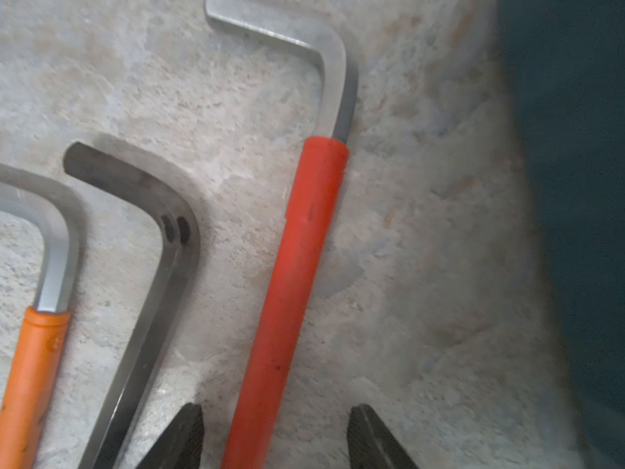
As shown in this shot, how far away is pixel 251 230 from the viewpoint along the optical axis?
0.097 meters

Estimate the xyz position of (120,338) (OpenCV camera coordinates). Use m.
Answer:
(-0.065, 0.033, 0.092)

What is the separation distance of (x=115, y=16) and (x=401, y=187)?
109 mm

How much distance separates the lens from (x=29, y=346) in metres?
0.079

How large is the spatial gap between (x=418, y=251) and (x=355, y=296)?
25 millimetres

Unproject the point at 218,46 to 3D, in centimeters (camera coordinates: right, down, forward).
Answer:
(-3.2, -5.8, 9.8)

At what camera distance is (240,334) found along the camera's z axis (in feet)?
0.316

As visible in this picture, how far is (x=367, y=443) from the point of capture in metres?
0.081

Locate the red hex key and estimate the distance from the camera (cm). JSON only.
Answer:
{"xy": [291, 288], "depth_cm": 8.6}

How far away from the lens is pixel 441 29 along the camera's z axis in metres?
0.104

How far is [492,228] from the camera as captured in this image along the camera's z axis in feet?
0.345

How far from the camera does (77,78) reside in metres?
0.092

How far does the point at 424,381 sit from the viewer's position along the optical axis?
10.2 centimetres

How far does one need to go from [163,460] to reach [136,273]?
0.053 metres

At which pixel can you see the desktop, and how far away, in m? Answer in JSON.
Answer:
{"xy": [415, 242], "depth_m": 0.102}

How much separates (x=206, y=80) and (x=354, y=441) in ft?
0.389
